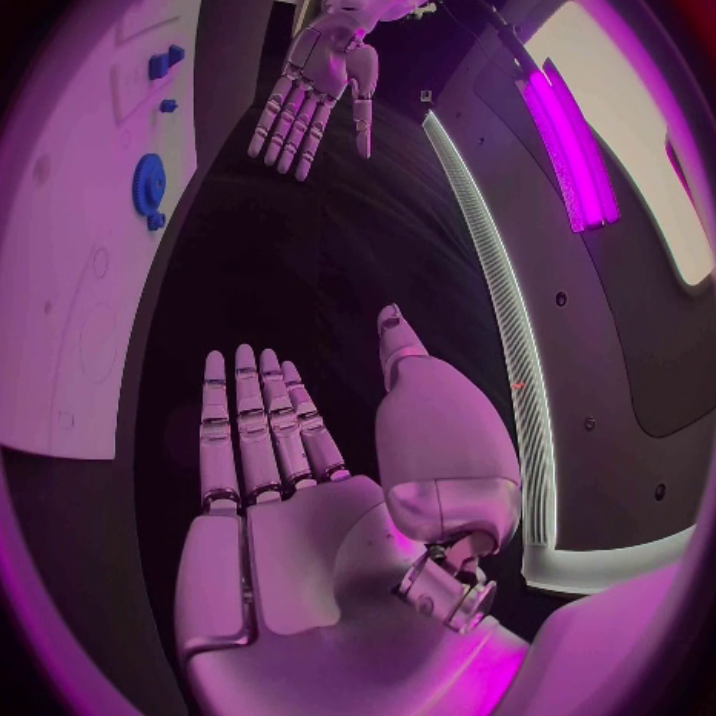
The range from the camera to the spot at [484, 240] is 1.7 metres.
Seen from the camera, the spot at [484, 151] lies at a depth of 1.6 metres.
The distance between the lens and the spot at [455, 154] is 2.0 metres.
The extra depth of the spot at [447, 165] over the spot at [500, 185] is 0.6 metres.
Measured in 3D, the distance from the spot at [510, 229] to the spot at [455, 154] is 1.3 metres.
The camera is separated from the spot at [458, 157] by 1.9 metres.
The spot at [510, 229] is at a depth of 1.4 metres.
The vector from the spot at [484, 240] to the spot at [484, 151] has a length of 0.9 metres.
